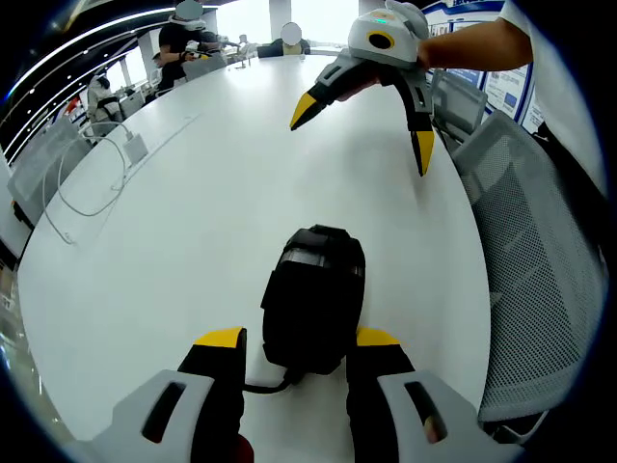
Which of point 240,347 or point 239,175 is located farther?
point 239,175

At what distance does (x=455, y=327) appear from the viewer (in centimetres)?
13.9

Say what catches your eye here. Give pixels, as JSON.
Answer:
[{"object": "mesh chair", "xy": [540, 271]}]

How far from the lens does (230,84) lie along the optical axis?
591 millimetres

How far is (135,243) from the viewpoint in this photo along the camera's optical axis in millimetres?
192

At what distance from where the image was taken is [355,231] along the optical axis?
200 millimetres

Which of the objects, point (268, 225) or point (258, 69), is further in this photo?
point (258, 69)

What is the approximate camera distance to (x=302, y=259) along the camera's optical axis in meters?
0.08

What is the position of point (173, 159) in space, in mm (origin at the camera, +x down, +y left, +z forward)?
(-134, 232, 290)

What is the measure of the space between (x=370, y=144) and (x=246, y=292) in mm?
289

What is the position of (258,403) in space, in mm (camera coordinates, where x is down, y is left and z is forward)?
(126, 34, 111)

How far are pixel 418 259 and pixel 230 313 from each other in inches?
7.25

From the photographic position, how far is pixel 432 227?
0.673 feet

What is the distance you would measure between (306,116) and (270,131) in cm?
13.7

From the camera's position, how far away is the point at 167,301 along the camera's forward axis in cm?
15.6

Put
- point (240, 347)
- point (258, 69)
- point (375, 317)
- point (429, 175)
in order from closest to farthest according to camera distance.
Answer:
point (240, 347) < point (375, 317) < point (429, 175) < point (258, 69)

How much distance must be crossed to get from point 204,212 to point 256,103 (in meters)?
0.36

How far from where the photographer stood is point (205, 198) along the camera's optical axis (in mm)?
230
